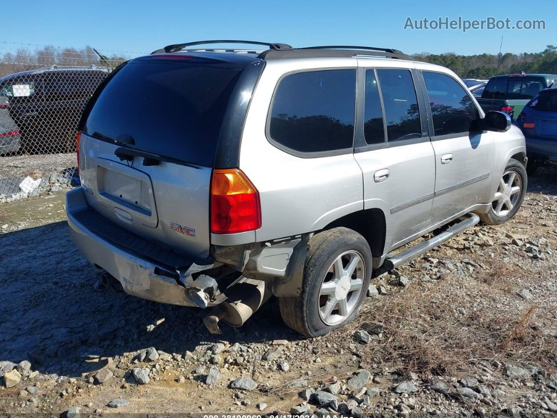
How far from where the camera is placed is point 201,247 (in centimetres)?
272

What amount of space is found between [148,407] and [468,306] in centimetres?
258

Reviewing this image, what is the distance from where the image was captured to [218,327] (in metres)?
2.94

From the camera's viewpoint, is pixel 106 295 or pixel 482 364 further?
pixel 106 295

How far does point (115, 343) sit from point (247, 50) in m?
2.37

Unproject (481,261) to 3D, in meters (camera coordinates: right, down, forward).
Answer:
(2.04, 0.53, 4.64)

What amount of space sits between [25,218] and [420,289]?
477 centimetres

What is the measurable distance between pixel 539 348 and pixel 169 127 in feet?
9.47

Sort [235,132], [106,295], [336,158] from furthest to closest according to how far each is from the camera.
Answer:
[106,295], [336,158], [235,132]

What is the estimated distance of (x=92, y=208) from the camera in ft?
11.8

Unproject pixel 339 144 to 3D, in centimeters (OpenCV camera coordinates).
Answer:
(42, -44, 318)

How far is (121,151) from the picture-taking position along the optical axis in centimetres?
298

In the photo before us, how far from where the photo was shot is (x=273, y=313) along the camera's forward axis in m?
3.72

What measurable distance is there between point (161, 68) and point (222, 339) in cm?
196

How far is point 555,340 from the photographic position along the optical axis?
10.8 feet

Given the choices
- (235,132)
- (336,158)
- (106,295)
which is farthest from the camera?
(106,295)

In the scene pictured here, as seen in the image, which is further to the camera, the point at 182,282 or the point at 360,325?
the point at 360,325

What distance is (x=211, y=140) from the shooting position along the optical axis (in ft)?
8.65

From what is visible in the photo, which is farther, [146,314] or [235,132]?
[146,314]

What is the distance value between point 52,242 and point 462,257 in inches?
171

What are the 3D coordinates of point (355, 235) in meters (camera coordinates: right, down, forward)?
(0.55, 0.19, 3.32)

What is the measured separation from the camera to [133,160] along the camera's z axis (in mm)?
2950

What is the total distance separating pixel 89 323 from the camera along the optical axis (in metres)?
3.55
